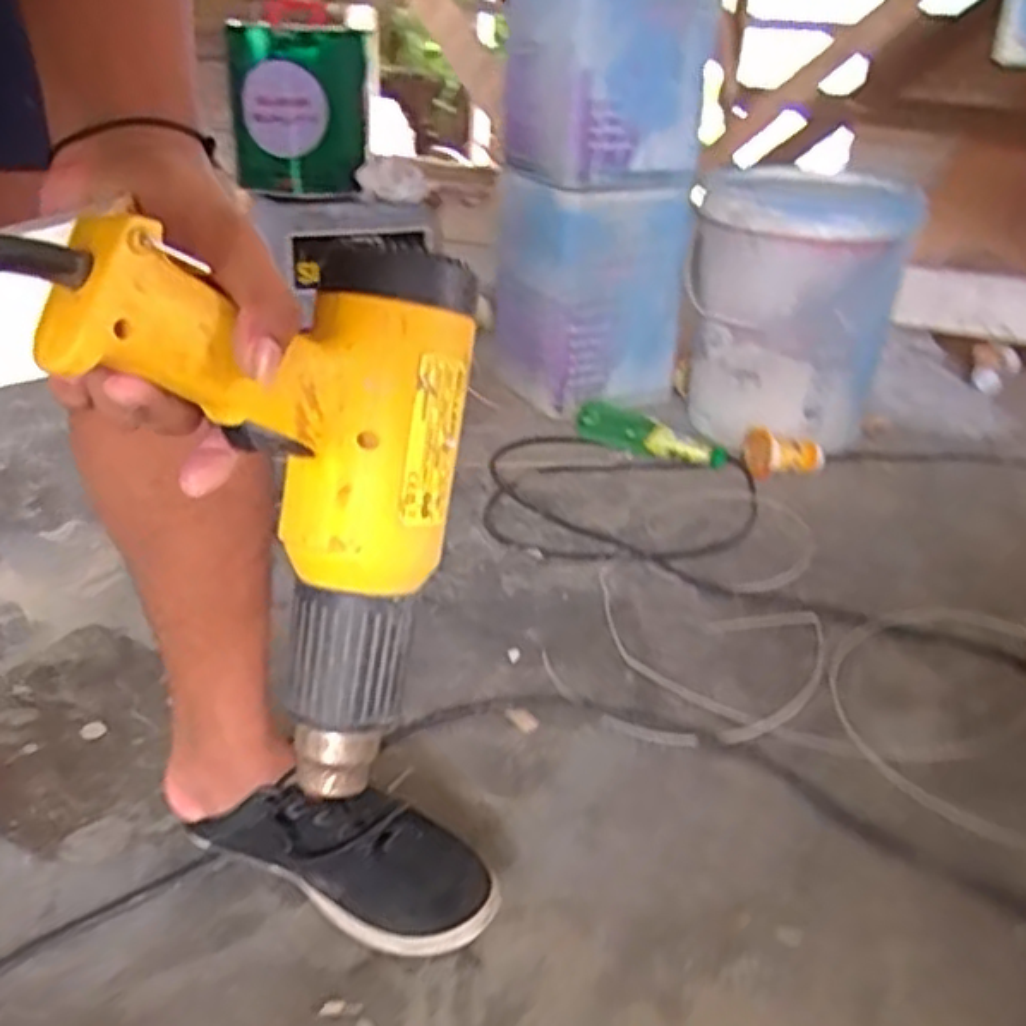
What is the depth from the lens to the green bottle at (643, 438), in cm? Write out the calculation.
Edges: (576, 415), (727, 461)
True size across the line of sight: about 22.8 cm
Size in pixels = sqrt((727 - 576)^2 + (461 - 415)^2) = 158 px
Focal length: about 960 px
Depth = focal length * true size / size in pixels = 960 * 22.8 / 158 = 138.5 cm
